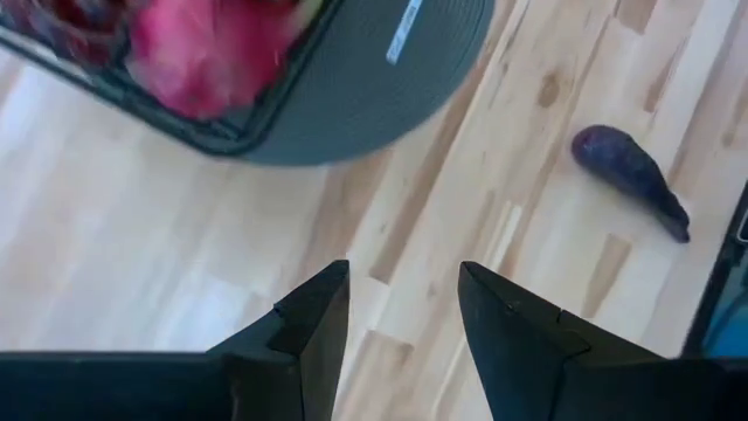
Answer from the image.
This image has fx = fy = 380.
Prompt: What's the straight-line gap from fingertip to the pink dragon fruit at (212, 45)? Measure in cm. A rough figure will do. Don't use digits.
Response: eighteen centimetres

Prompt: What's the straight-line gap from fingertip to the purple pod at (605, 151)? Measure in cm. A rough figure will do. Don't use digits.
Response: thirty centimetres

